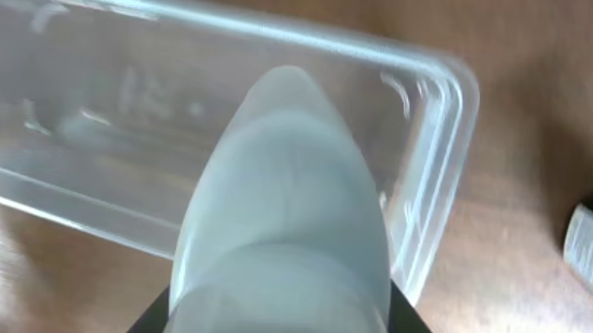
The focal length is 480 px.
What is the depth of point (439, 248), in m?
0.319
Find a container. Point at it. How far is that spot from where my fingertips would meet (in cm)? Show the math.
Where the fingertips would meet: at (253, 305), depth ≈ 9.5 cm
Container: at (74, 79), depth ≈ 36.6 cm
Forward = object depth − fingertip depth = 36.6 − 9.5 = 27.1 cm
Right of the fingertips ≈ -13.8 cm
Down from the fingertips ≈ -7.4 cm
Straight-line distance = √(forward² + right² + down²) = √(27.1² + (-13.8)² + (-7.4)²) = 31.3 cm
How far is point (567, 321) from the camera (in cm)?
30.6
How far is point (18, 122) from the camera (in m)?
0.384
